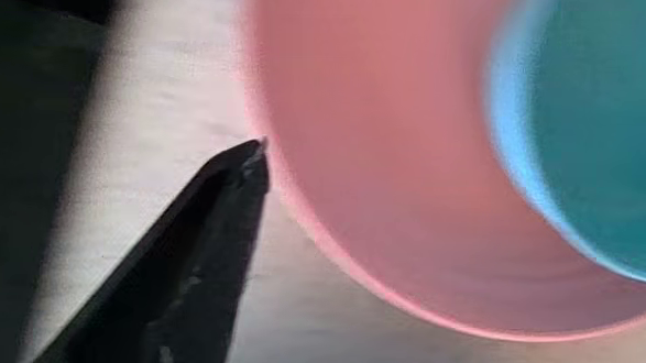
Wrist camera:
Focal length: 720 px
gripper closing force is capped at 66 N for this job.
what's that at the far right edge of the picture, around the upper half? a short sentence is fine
it's a round teal dish-like thing with a light-blue rim.
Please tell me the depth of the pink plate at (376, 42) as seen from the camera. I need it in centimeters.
Around 23 centimeters.
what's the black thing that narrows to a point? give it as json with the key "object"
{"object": "gripper finger"}
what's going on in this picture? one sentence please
a black gripper finger is right by the edge of a round pink dish, with a smaller round teal piece with a light-blue rim overlapping it, all over a pale surface.
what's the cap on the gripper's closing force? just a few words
66 N
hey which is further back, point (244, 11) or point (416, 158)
Point (416, 158) is the more distant one.
